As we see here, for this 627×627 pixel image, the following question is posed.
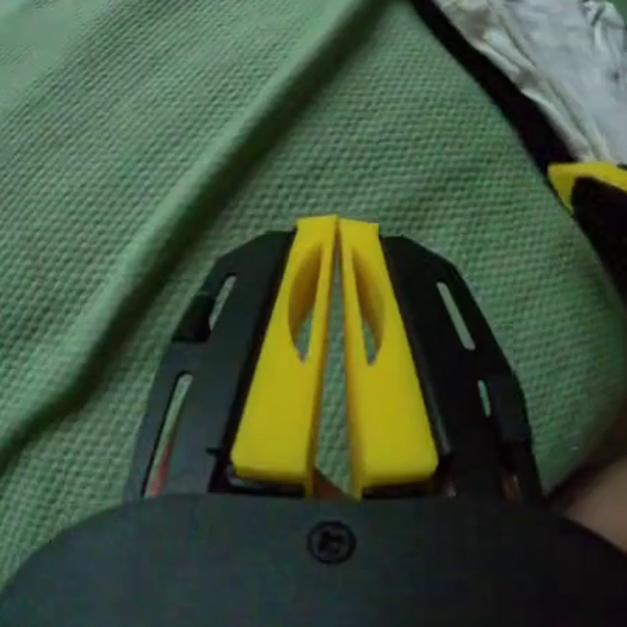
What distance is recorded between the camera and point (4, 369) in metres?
0.199

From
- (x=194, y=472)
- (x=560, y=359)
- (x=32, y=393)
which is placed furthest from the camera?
(x=560, y=359)

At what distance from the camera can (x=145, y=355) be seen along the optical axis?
0.213 meters

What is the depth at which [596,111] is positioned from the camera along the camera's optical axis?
0.852ft

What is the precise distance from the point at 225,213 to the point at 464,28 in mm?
252

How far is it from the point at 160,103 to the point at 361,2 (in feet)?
0.589

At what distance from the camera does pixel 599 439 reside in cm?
24.0

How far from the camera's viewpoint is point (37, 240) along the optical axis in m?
0.212

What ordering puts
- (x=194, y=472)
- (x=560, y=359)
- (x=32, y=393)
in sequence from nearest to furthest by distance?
(x=194, y=472)
(x=32, y=393)
(x=560, y=359)

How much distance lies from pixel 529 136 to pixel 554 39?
0.134m

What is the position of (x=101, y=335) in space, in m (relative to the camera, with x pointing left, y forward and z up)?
(0.119, 0.207, -0.016)

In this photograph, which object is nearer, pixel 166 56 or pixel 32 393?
pixel 32 393

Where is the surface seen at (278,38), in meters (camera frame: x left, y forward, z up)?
(0.030, 0.252, 0.206)

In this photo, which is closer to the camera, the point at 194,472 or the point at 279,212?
the point at 194,472

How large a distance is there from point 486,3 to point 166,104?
0.287 m

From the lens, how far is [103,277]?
21.4 centimetres

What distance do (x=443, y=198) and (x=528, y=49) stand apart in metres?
0.180

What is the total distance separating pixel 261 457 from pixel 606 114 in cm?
38.7

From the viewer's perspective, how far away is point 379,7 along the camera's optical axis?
0.260m

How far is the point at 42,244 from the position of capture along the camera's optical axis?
21.2 cm

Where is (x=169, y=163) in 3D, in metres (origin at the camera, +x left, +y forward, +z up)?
(0.093, 0.229, 0.092)

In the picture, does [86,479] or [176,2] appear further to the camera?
[176,2]

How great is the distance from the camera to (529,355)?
0.773 feet
